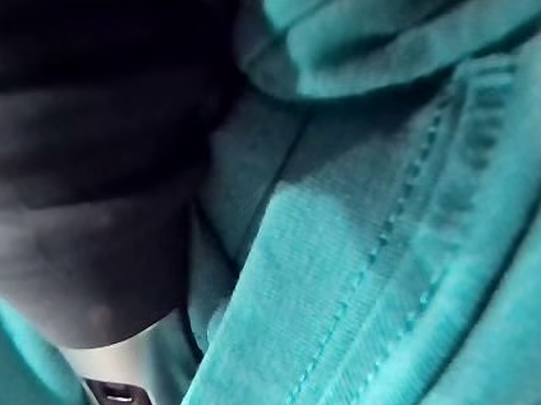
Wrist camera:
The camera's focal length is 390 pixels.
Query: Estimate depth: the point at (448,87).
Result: Around 5.4 cm.
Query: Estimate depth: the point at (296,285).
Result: Around 6.5 cm.
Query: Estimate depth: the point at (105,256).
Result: Around 5.9 cm.
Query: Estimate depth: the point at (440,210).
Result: Around 5.7 cm.
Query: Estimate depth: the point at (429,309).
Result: Around 5.8 cm.
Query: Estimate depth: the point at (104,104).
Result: Around 5.1 cm.
